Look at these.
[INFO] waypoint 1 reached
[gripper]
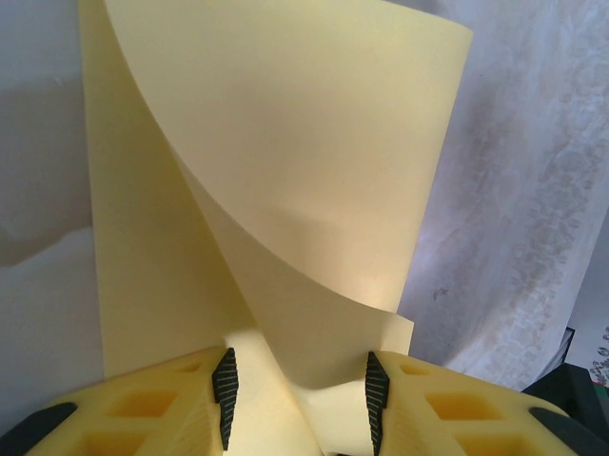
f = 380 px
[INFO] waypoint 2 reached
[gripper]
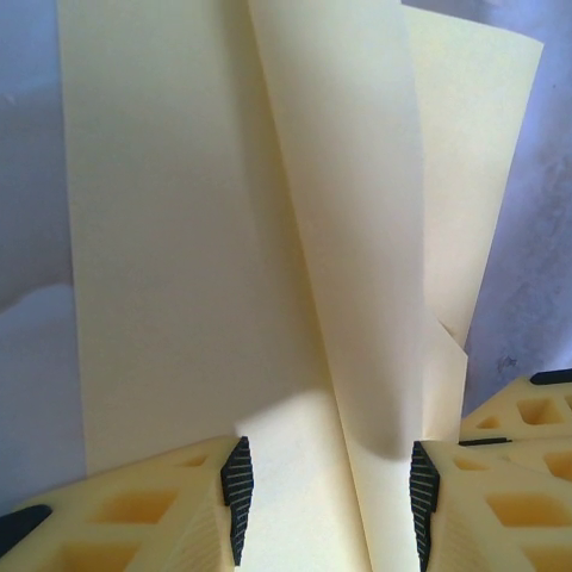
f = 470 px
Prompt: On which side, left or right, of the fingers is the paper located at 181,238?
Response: left

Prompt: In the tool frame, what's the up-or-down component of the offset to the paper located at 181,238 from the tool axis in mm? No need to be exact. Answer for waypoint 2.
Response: up: 47

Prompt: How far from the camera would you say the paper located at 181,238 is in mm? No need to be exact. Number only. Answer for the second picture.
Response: 73

